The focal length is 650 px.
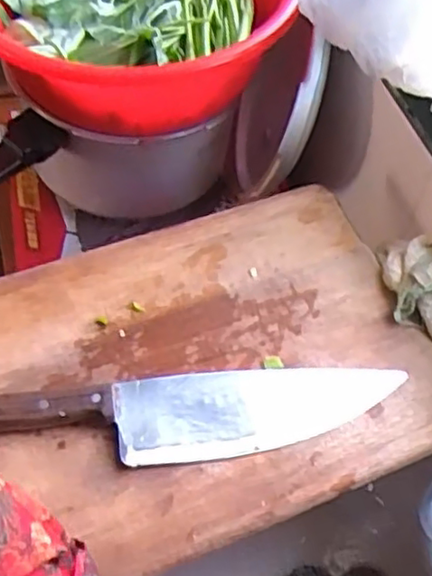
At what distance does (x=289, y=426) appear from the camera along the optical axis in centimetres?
52.3

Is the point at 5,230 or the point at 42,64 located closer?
the point at 42,64

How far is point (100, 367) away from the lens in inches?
21.74

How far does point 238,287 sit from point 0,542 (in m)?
0.310

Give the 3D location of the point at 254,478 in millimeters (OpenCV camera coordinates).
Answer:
(30, 146, 502)

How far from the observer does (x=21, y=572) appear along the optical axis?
355 mm

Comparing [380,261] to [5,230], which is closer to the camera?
[380,261]

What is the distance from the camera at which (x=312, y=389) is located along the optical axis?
54.0 cm

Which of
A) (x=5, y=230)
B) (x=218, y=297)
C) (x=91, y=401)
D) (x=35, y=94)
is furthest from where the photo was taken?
(x=5, y=230)

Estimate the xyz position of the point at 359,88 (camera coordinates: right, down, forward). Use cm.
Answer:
(16.2, -22.7, 72.8)

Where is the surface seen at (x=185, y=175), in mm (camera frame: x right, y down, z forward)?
(-37, -140, 803)

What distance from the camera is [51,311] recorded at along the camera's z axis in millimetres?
581

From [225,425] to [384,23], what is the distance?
35.7 cm

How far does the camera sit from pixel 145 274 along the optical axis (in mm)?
604

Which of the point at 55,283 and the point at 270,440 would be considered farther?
the point at 55,283

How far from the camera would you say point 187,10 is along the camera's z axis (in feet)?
2.409

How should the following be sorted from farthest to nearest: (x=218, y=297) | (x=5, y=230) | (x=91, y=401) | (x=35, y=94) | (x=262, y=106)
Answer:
1. (x=262, y=106)
2. (x=5, y=230)
3. (x=35, y=94)
4. (x=218, y=297)
5. (x=91, y=401)

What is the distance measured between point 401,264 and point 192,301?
0.643ft

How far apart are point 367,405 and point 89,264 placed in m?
0.278

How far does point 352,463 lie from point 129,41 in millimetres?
466

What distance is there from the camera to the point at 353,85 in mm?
724

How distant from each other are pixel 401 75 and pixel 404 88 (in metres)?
0.014

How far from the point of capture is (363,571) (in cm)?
65.4
